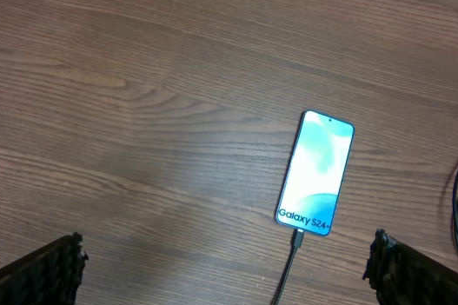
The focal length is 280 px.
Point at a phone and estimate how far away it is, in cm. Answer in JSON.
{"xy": [306, 208], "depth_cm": 36.7}
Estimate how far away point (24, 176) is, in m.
0.341
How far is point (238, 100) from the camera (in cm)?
38.4
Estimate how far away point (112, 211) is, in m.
0.348
